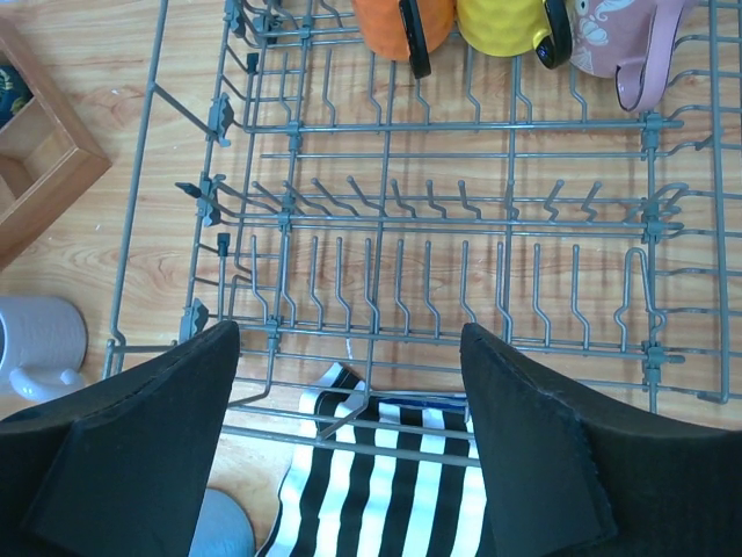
Straight-line range from the fingertips to the cup at column 624, row 37: 31.4 cm.
The axial distance from the jaws to the yellow mug is 29.3 cm.
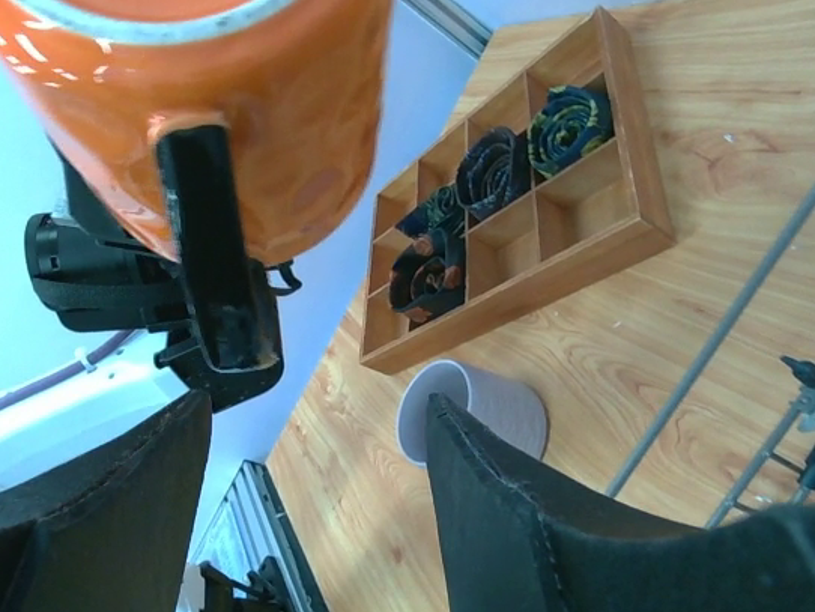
Straight-line range from the fingertips to the cup at column 501, row 402: 34.5 cm.
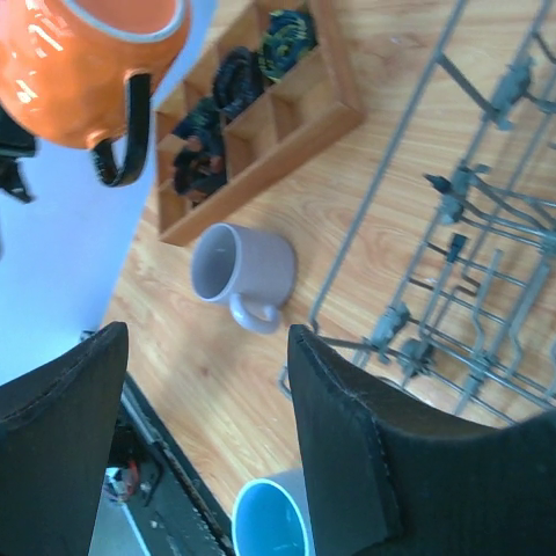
Straight-line range from the fingertips to the orange mug: 13.6 cm.
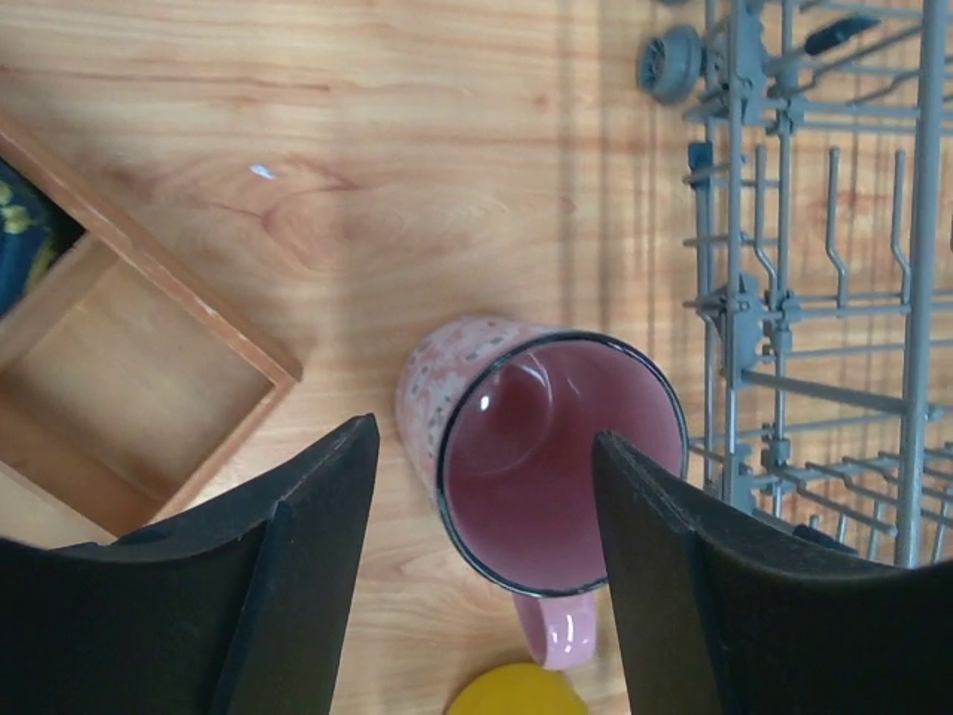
Straight-line range from the fingertips to the wooden tray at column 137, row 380: 18.4 cm.
